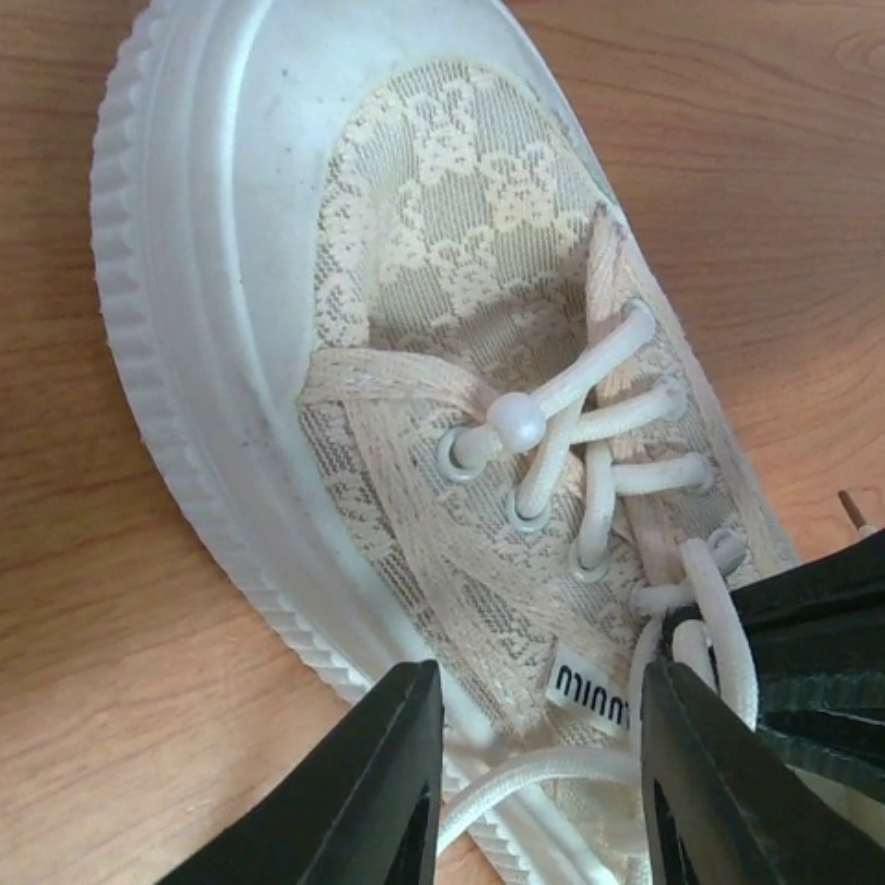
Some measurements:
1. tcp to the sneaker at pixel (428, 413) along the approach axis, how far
about 3.2 centimeters
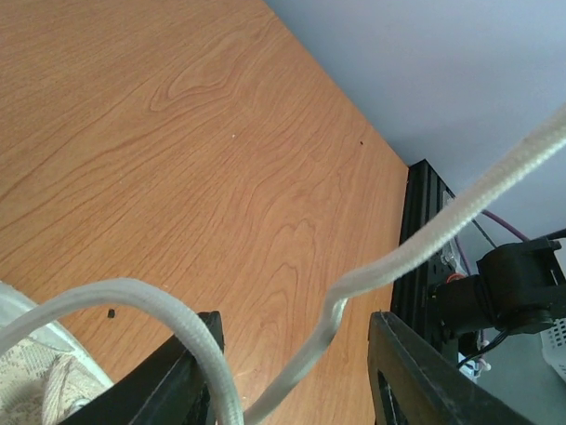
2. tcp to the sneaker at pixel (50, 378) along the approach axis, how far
about 2.8 centimeters
